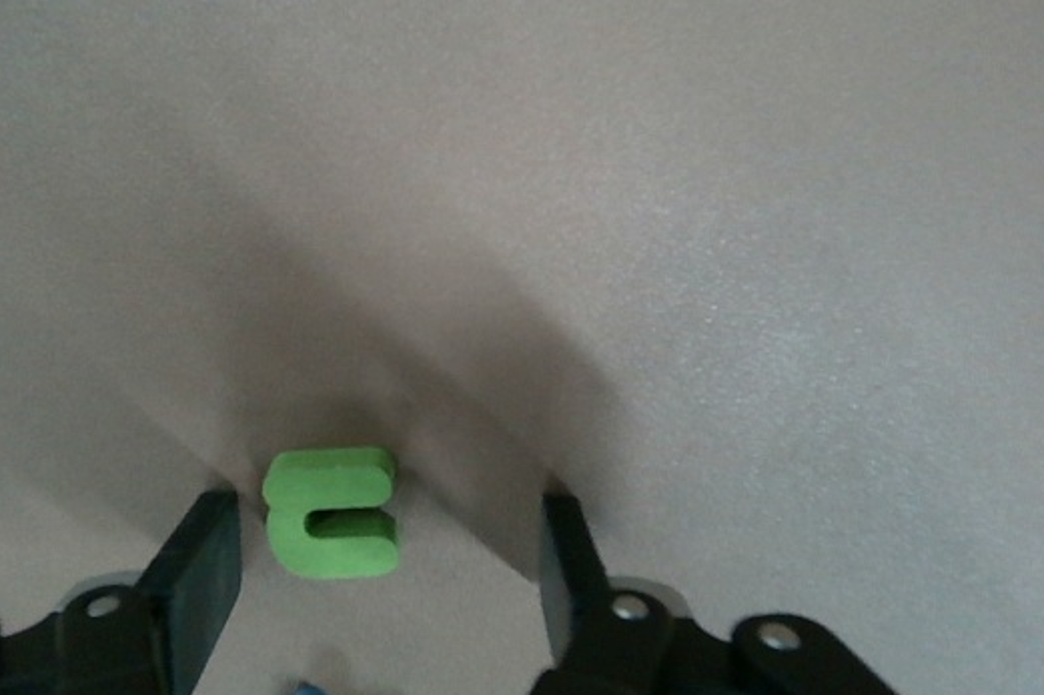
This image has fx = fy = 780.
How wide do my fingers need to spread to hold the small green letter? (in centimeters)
2.2 cm.
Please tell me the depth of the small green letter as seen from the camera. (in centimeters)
14.8 cm.
